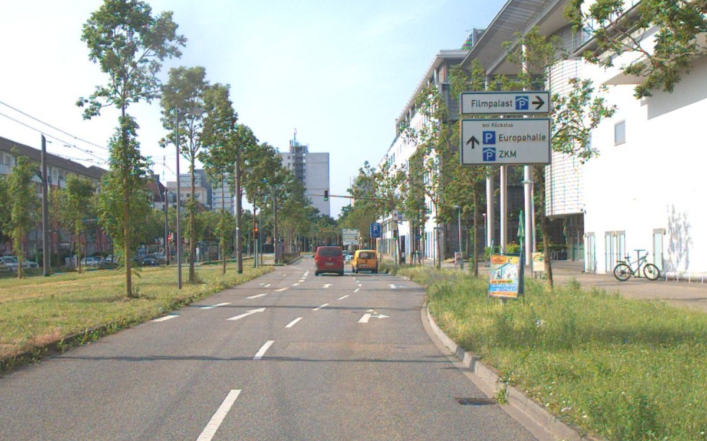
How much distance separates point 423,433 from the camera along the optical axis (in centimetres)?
814

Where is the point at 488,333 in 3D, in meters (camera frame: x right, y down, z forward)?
(2.08, 1.66, 14.62)

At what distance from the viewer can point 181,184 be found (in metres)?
33.3

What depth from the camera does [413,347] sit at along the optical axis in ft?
51.6

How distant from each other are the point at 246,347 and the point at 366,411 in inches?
245

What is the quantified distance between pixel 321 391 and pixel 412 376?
179cm

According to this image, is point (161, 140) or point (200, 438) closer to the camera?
point (200, 438)

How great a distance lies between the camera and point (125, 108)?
87.1 feet

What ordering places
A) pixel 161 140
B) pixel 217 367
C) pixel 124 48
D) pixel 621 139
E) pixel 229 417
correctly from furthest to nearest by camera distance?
pixel 621 139
pixel 161 140
pixel 124 48
pixel 217 367
pixel 229 417

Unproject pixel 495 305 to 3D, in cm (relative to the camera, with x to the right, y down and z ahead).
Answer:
(287, 164, 1931)

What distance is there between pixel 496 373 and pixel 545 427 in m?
2.82

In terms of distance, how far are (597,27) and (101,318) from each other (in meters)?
10.6

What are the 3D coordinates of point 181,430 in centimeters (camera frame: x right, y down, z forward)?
(-147, 171, 807)

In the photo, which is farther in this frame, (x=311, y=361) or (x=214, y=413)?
(x=311, y=361)

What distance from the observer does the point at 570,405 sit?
8.12m

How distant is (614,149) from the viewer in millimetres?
49030

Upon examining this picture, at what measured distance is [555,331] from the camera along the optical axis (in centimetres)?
1500

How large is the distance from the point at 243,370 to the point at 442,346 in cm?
457

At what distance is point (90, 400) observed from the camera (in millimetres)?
9790

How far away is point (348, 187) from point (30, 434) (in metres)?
71.8

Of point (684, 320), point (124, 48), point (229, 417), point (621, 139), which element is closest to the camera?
point (229, 417)

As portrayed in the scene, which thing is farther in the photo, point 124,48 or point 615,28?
point 124,48

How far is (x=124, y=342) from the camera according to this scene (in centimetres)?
1576
